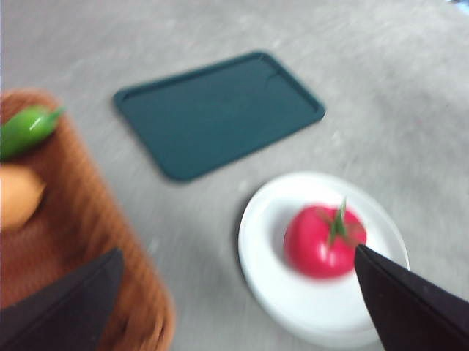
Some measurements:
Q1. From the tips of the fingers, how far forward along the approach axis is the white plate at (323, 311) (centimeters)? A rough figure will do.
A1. 16

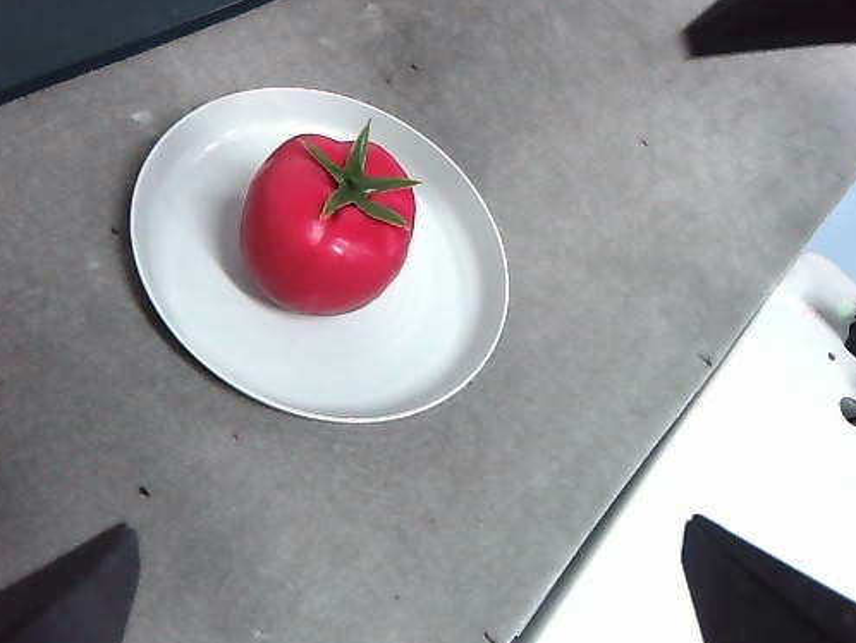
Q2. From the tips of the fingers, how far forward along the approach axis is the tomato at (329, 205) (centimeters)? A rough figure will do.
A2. 22

